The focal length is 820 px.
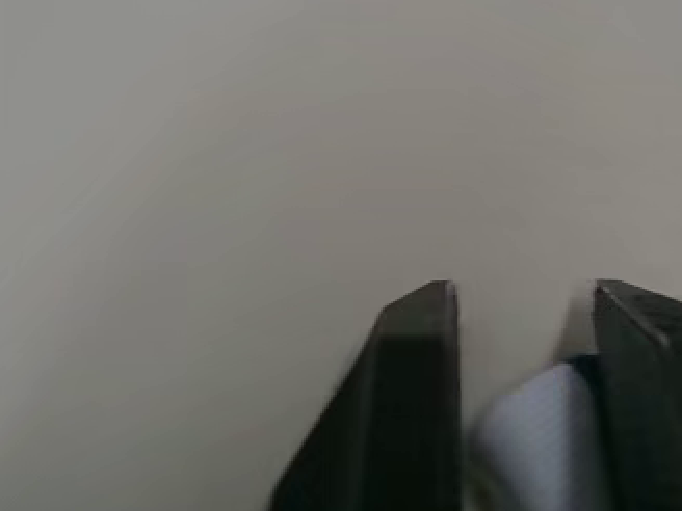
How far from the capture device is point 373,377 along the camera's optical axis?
0.235 feet

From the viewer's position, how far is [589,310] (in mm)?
114

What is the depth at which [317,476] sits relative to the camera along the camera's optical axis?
69 millimetres

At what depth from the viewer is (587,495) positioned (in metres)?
0.08

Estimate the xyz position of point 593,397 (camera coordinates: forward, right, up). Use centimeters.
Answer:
(8.4, 2.7, -1.5)

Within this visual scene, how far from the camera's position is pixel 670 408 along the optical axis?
6.4 centimetres

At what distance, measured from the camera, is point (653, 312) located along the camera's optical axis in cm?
7.8

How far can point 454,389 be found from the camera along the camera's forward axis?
0.227 feet

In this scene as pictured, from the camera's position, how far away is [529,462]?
0.272ft

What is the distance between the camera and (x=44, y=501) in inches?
4.18
